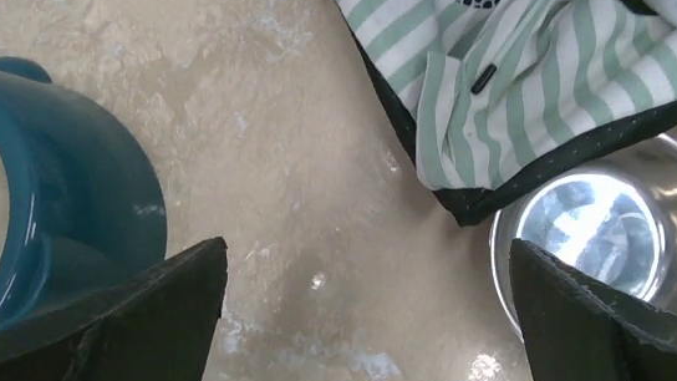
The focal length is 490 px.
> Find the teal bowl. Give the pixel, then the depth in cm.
(56, 196), 17.2 cm
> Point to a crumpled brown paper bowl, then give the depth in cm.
not in this picture
